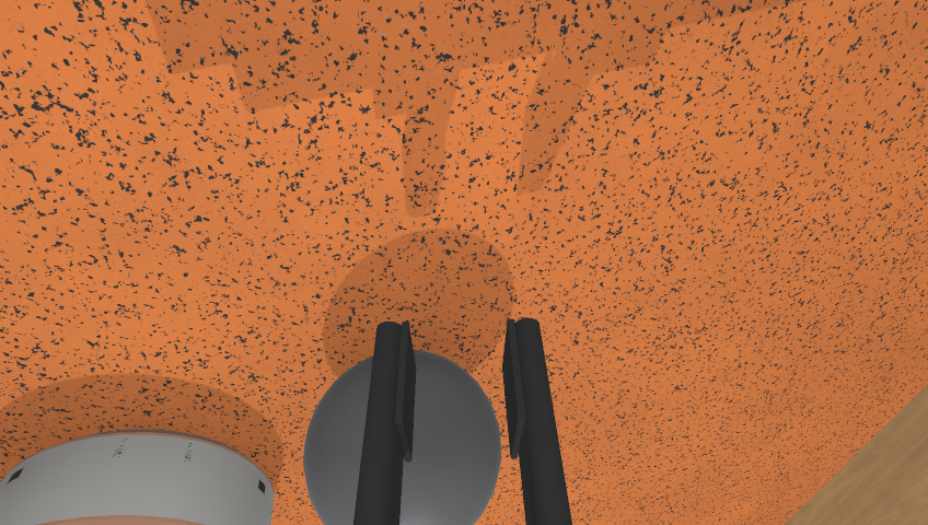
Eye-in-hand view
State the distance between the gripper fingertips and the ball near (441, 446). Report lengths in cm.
About 2.7 centimetres.
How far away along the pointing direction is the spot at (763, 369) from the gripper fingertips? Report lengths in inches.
About 1.7 inches.
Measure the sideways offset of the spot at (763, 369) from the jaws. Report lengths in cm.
13.4 centimetres right.
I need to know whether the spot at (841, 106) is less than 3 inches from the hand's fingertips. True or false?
False.
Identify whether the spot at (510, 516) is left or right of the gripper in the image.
Right.
